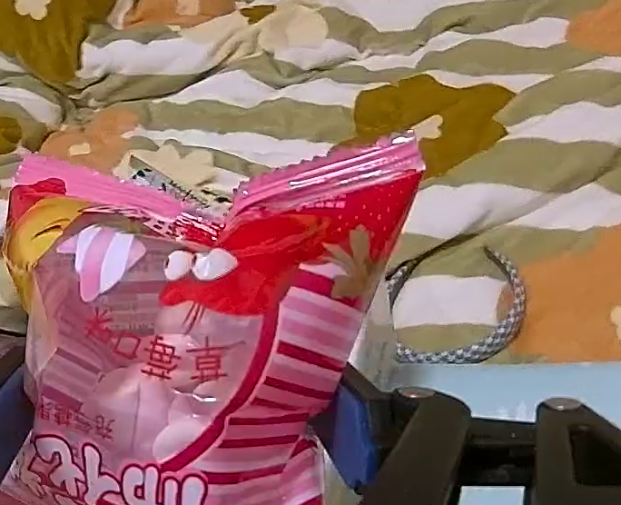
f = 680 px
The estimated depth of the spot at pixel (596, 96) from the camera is 78.0 cm.
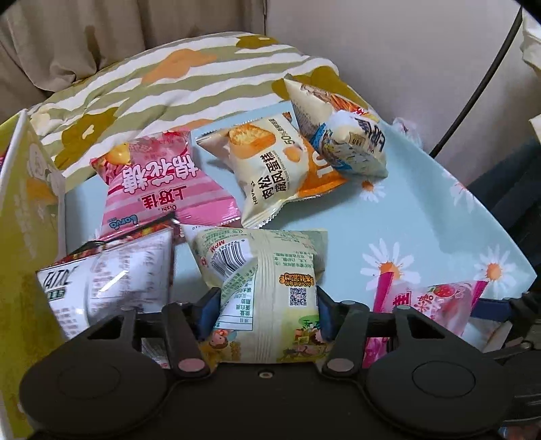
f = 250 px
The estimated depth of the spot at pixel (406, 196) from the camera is 25.1 cm.
